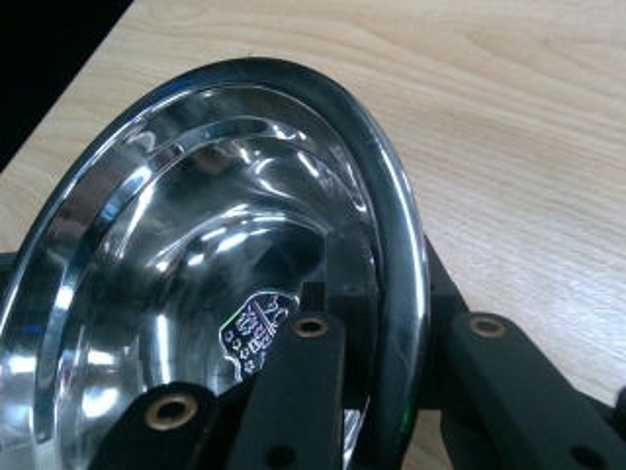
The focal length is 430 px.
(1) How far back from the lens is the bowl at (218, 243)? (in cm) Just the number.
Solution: 14.9
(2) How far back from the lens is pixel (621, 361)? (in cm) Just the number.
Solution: 10.0
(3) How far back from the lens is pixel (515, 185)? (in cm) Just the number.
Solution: 13.2
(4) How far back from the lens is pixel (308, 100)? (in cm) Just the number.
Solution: 9.3
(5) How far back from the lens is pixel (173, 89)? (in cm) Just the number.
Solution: 12.2
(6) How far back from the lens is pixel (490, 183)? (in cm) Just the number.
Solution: 13.6
